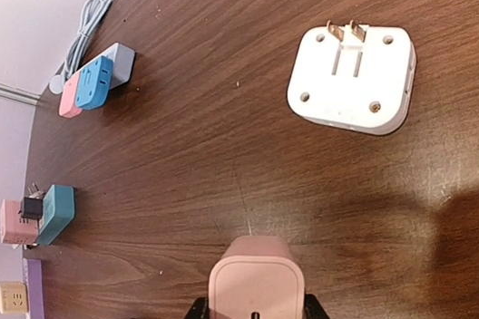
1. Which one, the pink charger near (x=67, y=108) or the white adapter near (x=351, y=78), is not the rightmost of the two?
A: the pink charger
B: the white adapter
A: the pink charger
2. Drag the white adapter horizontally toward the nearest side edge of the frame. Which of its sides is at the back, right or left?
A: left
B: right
A: left
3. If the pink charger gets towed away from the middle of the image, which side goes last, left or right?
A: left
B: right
B: right
